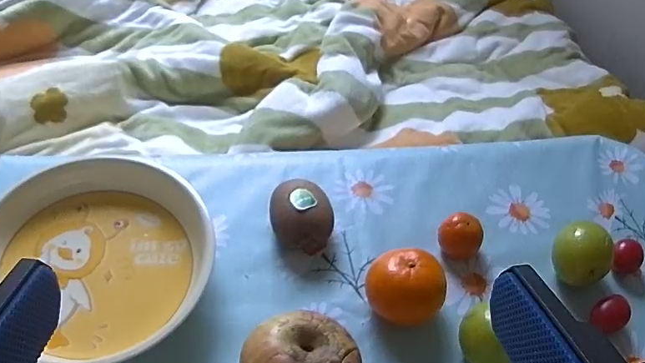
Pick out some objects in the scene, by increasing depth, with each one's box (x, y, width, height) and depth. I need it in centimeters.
- red cherry tomato: [588, 295, 44, 40]; 30.7 cm
- green fruit: [552, 221, 62, 66]; 33.2 cm
- red cherry tomato: [612, 238, 32, 37]; 34.8 cm
- brown kiwi: [269, 179, 66, 76]; 38.0 cm

